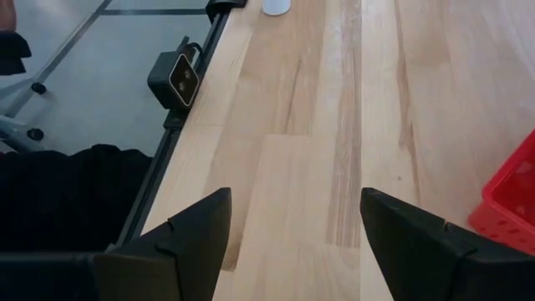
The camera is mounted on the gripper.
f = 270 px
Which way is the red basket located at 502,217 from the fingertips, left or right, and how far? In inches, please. right 5.1 inches
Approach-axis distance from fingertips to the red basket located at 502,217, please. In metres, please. 0.041 metres
